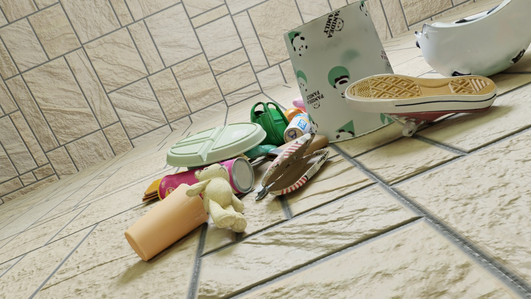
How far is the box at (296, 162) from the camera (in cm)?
67.0
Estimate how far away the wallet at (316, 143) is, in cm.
82.0
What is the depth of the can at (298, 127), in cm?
94.4
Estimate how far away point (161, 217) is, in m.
0.592
